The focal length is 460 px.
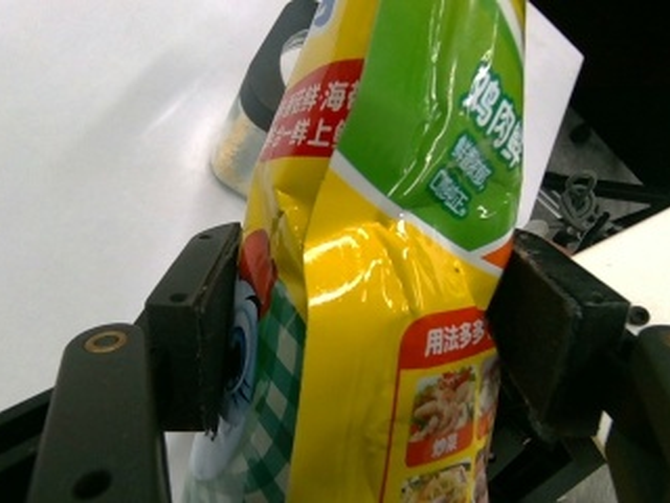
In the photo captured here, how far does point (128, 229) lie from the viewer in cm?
22.7

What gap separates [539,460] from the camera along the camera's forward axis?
152 mm

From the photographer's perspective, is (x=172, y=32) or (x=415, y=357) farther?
(x=172, y=32)

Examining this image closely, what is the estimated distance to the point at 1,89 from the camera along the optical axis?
218 millimetres

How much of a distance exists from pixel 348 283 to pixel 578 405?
45mm

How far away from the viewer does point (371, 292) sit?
7.2 centimetres

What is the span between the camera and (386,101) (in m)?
0.074

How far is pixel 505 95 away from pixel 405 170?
2.1 centimetres

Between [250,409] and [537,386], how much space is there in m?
0.051

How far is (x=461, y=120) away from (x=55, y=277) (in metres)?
0.203

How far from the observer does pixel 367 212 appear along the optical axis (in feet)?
0.248

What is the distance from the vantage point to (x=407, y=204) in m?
0.076

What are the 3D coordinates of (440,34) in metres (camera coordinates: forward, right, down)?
(0.072, 0.017, -0.034)

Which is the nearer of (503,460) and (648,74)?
(503,460)

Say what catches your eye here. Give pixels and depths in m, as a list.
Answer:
- pouch (375, 260): 0.074 m

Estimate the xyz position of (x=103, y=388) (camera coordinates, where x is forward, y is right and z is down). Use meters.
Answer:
(0.060, -0.031, 0.018)

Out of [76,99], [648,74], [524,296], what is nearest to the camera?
[524,296]

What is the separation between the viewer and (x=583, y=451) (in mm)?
146
